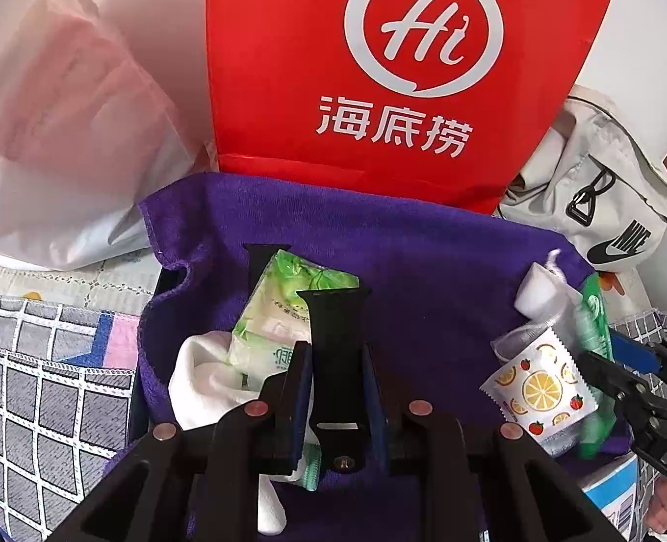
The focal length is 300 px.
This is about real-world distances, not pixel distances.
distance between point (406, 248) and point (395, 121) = 9.4 centimetres.
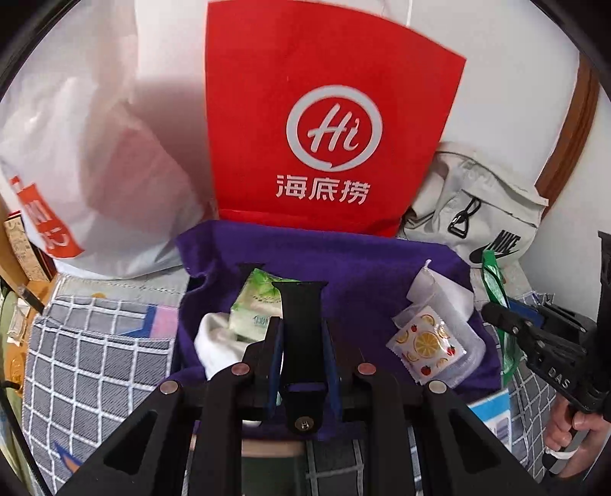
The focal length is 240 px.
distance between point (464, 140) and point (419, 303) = 30.4 centimetres.
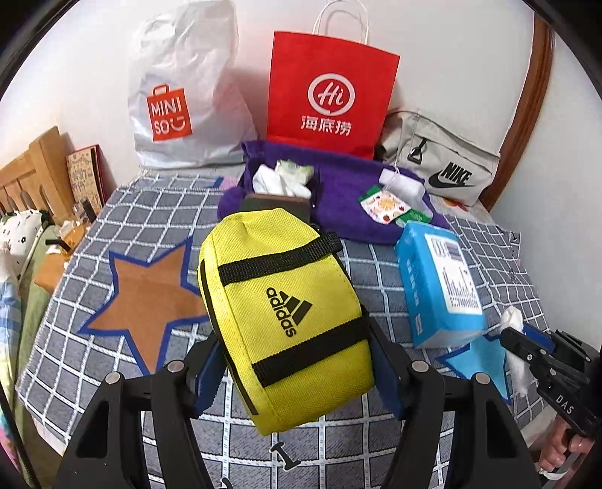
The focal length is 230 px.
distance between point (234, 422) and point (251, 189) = 30.1 centimetres.
